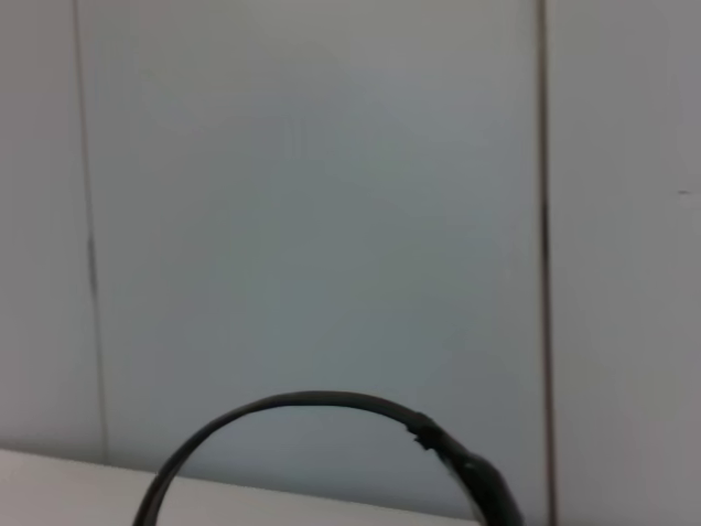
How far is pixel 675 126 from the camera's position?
38.3 centimetres

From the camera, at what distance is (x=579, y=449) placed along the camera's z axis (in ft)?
1.397

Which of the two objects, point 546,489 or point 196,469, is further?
point 196,469

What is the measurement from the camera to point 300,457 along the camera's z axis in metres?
0.517

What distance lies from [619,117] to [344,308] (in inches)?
8.74

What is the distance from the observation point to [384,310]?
0.474 meters

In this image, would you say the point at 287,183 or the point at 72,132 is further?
the point at 72,132

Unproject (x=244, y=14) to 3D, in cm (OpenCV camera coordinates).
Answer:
(-7.9, -18.4, 49.8)

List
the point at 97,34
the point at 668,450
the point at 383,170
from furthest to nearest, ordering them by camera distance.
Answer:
1. the point at 97,34
2. the point at 383,170
3. the point at 668,450

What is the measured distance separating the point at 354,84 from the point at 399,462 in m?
0.271

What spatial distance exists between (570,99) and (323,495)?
33.3 cm

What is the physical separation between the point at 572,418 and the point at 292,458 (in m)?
0.215

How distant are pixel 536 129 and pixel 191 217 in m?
0.277

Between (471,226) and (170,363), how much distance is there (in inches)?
11.18

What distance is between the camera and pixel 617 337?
0.409m

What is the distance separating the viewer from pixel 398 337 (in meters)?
0.471

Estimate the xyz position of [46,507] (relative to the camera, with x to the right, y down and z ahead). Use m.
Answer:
(-0.227, 0.183, 0.507)

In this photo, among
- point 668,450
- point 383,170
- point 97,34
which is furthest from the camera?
point 97,34

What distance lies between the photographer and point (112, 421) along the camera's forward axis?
1.964 ft

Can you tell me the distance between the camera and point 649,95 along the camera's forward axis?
1.268 feet

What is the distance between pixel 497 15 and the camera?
419 mm

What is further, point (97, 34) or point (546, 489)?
point (97, 34)

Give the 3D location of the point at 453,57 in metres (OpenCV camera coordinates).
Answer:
(0.067, -0.133, 0.434)
